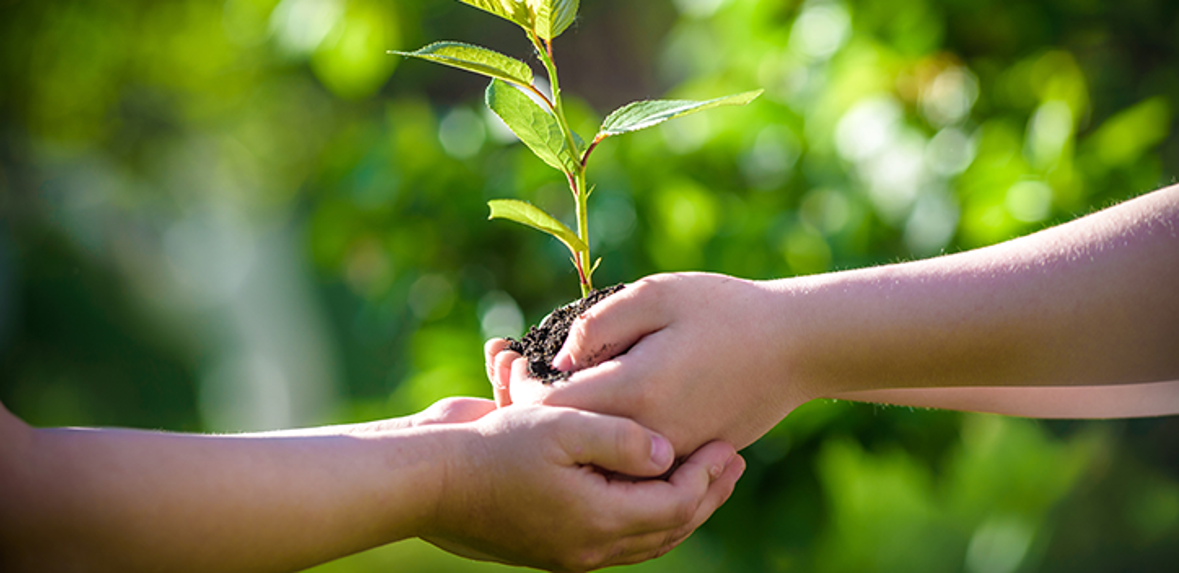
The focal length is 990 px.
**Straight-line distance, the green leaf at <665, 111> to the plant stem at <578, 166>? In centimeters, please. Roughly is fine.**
4 cm

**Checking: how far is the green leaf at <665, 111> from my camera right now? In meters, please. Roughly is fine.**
0.37 m.

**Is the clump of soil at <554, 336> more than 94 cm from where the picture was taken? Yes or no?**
no

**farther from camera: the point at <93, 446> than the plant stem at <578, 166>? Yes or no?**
no

